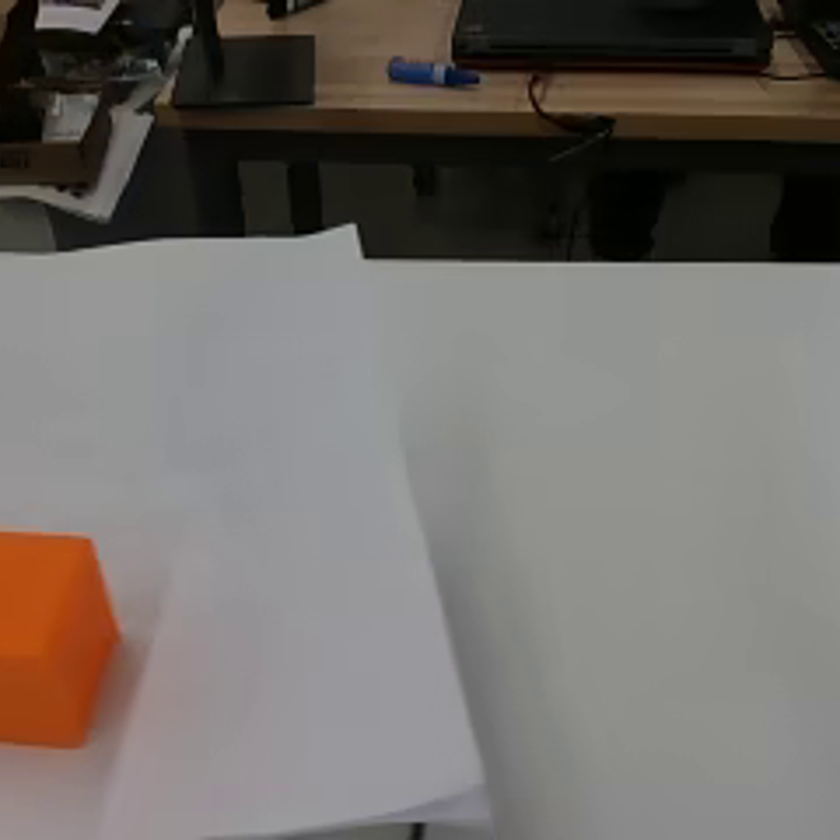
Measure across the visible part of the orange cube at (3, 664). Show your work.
Actual span ≈ 5.5 cm
Edge pixels: (0, 741), (10, 535)
Span in pixels = √((10 - 0)² + (741 - 535)²) = 206 px
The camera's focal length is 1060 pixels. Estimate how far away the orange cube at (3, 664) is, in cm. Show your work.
Distance from the camera = focal length × actual span / span in pixels = 1060 × 5.5 / 206 = 28.3 cm
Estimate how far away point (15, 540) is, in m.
0.29
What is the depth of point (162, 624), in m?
0.32
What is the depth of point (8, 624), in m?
0.27
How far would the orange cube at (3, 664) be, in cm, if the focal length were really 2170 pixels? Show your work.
Distance from the camera = focal length × actual span / span in pixels = 2170 × 5.5 / 206 = 57.9 cm
